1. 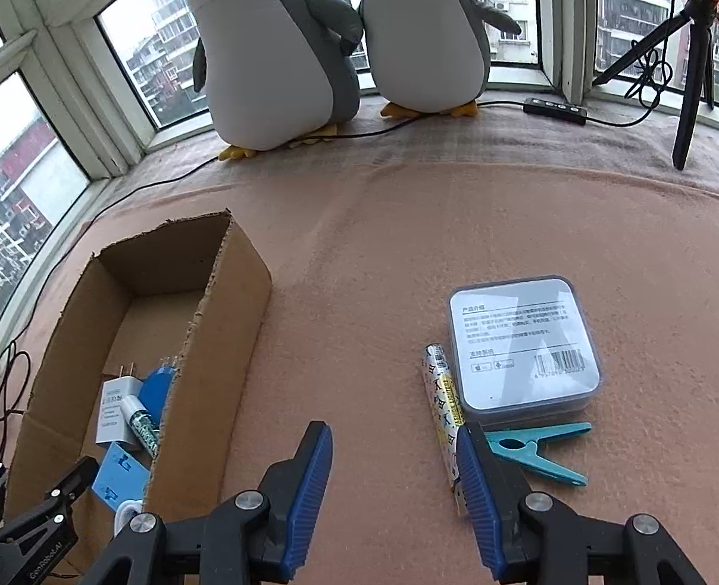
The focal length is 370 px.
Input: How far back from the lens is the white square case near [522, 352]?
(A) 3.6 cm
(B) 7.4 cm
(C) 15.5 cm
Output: (C) 15.5 cm
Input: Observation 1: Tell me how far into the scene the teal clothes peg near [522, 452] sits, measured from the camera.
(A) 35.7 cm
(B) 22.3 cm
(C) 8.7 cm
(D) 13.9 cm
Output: (D) 13.9 cm
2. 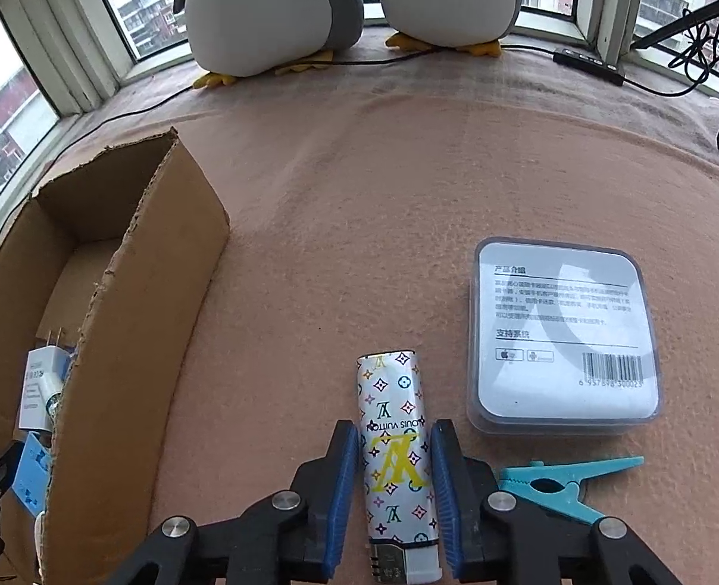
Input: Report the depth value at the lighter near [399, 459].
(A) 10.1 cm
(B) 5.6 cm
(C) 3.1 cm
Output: (A) 10.1 cm
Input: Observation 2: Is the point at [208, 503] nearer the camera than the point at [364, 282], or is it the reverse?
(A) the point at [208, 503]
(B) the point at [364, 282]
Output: (A) the point at [208, 503]
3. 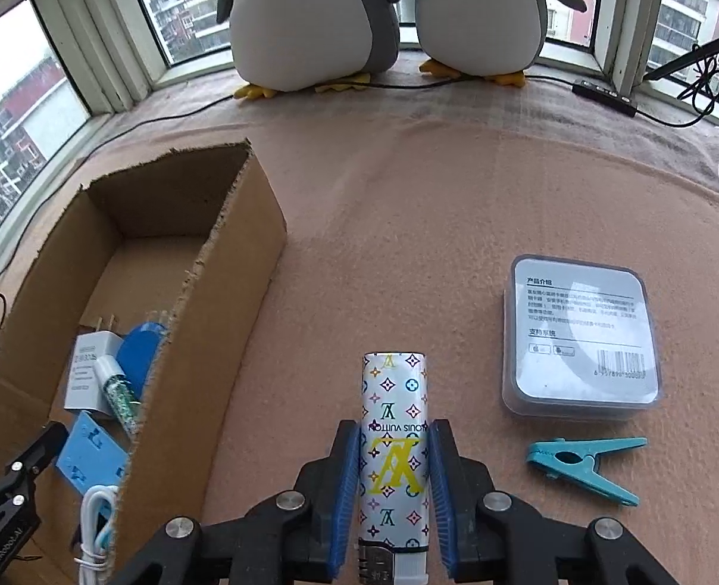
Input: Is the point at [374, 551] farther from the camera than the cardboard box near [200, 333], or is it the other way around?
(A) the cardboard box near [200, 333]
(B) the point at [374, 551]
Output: (A) the cardboard box near [200, 333]
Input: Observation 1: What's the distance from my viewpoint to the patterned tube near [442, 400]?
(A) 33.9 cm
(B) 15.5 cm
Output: (B) 15.5 cm
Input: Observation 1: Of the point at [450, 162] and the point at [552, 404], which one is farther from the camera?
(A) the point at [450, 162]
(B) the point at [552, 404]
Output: (A) the point at [450, 162]
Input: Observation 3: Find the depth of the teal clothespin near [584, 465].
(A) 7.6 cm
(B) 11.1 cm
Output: (B) 11.1 cm
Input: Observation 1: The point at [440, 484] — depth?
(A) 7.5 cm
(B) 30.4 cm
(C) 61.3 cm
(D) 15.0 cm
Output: (D) 15.0 cm
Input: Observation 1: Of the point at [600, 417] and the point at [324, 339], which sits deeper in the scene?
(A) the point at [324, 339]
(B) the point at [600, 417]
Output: (A) the point at [324, 339]
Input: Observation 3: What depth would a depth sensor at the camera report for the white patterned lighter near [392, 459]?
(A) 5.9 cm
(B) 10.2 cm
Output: (B) 10.2 cm
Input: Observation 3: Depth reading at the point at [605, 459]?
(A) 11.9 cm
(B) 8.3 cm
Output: (A) 11.9 cm
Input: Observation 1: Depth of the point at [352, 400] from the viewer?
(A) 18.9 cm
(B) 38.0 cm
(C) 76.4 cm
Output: (A) 18.9 cm
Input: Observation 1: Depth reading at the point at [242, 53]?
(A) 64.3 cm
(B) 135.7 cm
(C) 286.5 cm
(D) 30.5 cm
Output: (D) 30.5 cm
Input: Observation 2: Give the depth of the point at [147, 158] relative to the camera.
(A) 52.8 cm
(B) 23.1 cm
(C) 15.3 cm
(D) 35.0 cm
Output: (C) 15.3 cm
